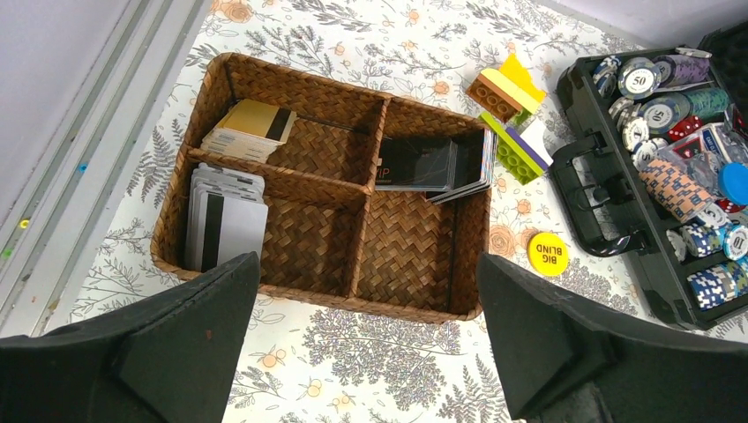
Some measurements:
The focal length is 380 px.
<question>Give the along-axis distance from the fingertip plane to the wicker basket at x=408, y=248. (Unit: millimetres)</question>
<answer>roughly 144 mm</answer>
<question>For alignment with the wicker basket at x=408, y=248, would you move the gripper left or right?</question>
<answer>right</answer>
